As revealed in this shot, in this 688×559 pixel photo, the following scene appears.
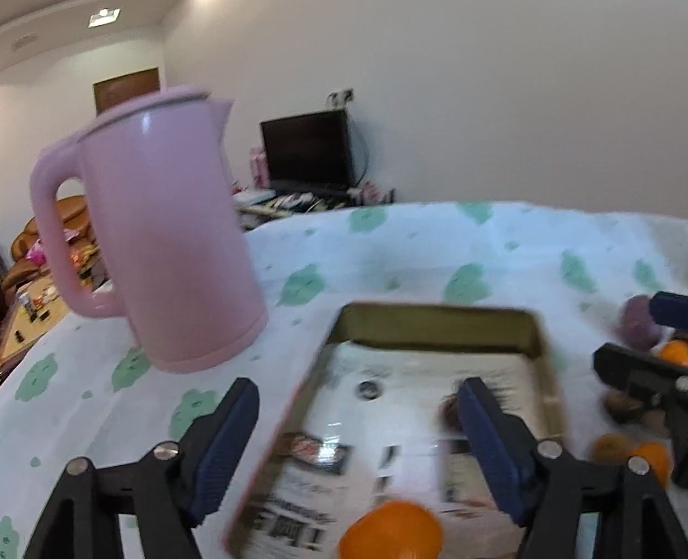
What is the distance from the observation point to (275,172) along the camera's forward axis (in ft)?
6.983

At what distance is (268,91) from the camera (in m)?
2.055

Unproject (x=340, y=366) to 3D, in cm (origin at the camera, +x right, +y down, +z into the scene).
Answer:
(-0.3, 6.5, 24.7)

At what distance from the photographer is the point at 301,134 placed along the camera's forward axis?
5.934 ft

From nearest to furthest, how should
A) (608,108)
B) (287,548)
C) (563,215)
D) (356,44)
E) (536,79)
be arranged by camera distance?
1. (287,548)
2. (563,215)
3. (608,108)
4. (536,79)
5. (356,44)

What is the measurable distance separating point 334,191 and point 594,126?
132.5 centimetres

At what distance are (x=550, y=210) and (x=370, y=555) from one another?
415mm

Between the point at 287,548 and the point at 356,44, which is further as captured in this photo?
the point at 356,44

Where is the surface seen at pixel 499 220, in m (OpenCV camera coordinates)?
(0.184, -0.072, 0.364)

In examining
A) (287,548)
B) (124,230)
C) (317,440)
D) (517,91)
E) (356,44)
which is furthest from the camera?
(356,44)

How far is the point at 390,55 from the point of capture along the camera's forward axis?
1356 millimetres

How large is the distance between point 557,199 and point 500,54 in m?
0.645

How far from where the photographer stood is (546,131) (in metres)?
1.050

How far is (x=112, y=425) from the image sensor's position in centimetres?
20.7

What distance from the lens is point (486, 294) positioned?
0.318 metres

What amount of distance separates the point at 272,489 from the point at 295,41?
2.245m

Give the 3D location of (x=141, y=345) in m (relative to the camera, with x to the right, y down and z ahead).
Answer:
(-0.192, 0.059, 0.271)

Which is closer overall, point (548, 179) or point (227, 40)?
point (548, 179)

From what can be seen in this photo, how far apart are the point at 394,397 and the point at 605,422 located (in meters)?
0.156

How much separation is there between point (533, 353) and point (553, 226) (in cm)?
22.0

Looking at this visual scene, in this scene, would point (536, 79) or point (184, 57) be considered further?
point (184, 57)

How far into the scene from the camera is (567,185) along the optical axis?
1.075 metres

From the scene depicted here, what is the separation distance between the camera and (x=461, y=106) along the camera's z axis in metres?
1.255
